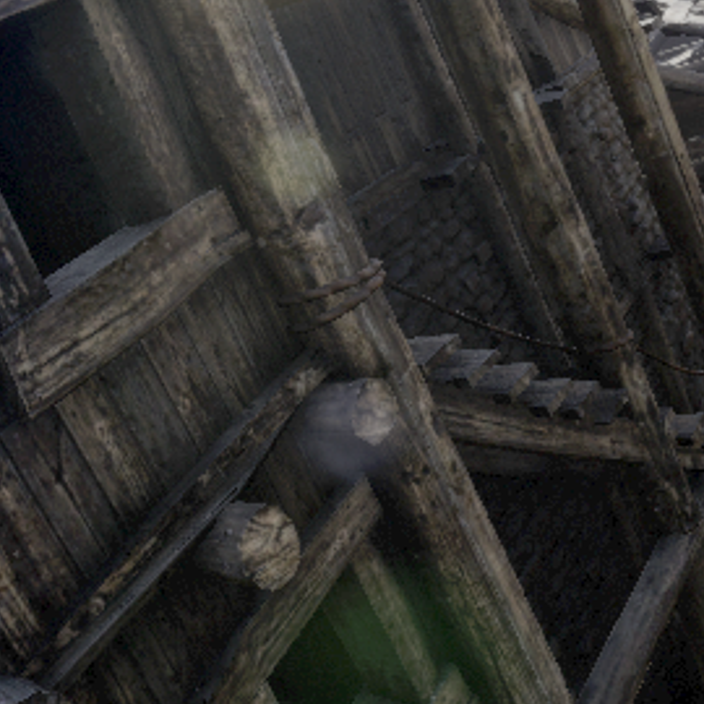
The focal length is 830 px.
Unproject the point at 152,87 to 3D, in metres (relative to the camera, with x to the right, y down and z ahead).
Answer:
(-0.87, -1.16, 3.52)

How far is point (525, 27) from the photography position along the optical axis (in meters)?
10.1

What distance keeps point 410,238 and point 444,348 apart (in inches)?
146

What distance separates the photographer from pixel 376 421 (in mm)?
4050

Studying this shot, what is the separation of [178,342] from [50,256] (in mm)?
2174

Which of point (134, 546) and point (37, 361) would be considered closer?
point (37, 361)

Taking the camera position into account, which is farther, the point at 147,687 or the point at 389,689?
the point at 389,689

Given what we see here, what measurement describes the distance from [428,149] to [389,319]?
467cm

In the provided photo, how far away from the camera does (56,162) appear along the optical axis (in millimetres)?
4833

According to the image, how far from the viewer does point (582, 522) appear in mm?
9887

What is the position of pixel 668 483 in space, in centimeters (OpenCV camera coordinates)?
(237, 96, 651)

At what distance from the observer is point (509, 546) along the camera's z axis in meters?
8.79

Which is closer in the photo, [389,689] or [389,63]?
[389,689]

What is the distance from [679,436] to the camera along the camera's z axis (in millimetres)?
6790

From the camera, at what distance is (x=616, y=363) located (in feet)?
20.2

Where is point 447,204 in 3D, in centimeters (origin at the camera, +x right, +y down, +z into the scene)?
(98, -156, 862)

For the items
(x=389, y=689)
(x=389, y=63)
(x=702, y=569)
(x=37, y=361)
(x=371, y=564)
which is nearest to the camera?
(x=37, y=361)

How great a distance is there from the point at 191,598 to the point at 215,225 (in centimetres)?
160

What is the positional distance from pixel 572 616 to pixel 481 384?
536cm

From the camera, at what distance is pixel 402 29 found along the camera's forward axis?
8309mm

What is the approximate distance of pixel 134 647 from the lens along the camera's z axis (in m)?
3.32

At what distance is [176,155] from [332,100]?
162 inches

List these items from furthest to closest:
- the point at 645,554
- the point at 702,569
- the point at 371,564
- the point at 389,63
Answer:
the point at 645,554
the point at 389,63
the point at 702,569
the point at 371,564
